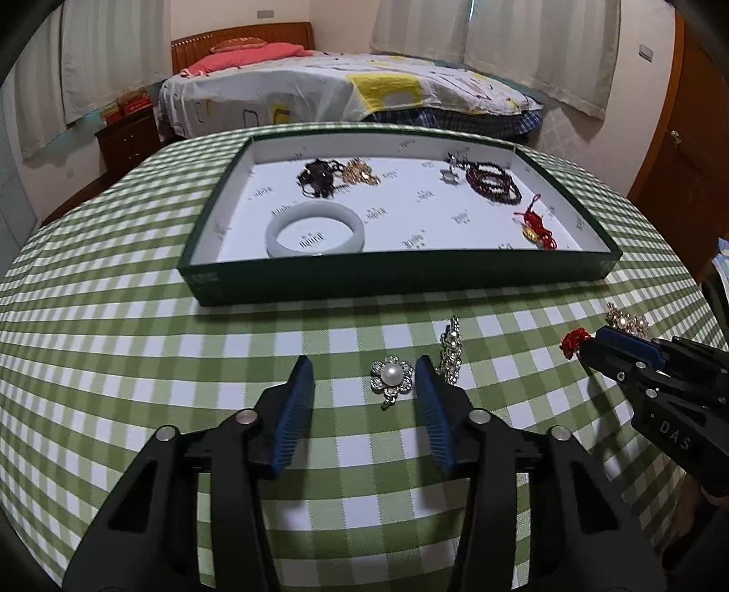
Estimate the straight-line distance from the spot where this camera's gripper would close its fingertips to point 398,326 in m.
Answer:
0.034

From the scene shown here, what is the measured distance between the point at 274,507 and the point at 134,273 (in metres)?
0.196

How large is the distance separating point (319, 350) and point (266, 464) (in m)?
0.082

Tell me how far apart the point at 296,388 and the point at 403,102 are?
0.645 metres

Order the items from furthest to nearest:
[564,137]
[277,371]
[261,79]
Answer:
[564,137]
[261,79]
[277,371]

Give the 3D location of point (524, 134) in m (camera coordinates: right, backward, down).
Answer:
(0.903, -1.215, -0.905)

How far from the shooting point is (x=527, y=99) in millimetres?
1059

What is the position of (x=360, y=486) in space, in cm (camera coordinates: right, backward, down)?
(-0.2, -9.9, 8.1)

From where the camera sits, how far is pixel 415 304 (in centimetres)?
16.4

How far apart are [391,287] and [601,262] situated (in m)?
0.182

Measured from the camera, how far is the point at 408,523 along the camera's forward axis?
0.088 meters

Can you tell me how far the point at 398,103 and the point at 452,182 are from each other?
398mm

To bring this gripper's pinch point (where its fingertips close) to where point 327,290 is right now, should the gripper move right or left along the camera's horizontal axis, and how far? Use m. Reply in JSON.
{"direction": "left", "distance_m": 0.021}

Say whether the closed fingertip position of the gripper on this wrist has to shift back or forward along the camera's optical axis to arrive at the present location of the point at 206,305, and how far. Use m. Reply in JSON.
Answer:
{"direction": "forward", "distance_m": 0.021}

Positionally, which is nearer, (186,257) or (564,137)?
(186,257)

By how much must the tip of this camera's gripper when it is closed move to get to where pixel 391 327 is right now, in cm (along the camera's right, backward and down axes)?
(1.5, -2.2, -1.7)

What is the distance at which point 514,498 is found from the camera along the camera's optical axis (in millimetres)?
44

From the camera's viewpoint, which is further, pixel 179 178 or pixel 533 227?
pixel 179 178

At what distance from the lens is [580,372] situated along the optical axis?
0.135 meters

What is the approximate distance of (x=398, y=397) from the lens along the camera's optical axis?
127 millimetres

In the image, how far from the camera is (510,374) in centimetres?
13.6

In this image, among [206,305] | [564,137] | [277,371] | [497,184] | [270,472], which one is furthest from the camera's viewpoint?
[564,137]

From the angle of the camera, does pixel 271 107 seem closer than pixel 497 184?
No

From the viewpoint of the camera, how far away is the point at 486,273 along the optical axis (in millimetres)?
162

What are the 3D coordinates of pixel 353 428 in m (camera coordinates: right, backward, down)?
(-0.005, -0.116, 0.060)

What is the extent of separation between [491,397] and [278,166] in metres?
0.286

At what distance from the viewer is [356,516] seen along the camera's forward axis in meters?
0.089
